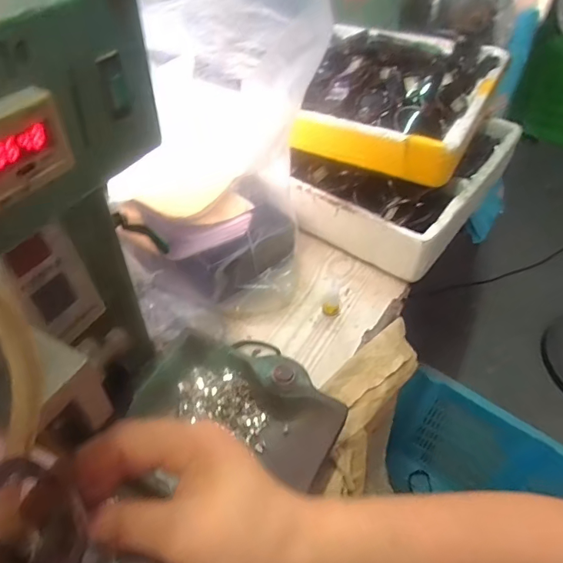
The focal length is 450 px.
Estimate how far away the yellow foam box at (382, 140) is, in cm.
71.9
